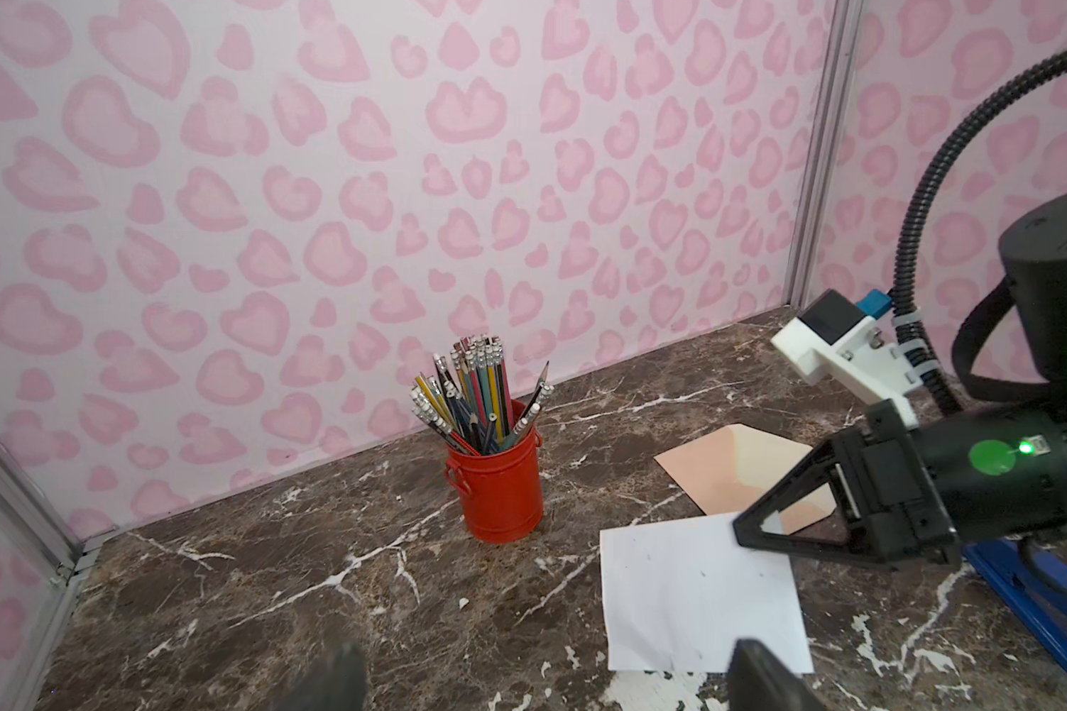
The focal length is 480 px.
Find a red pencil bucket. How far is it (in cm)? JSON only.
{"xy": [498, 487], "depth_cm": 47.7}
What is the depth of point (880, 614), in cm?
41.4
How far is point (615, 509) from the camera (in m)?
0.54
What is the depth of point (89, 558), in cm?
57.0
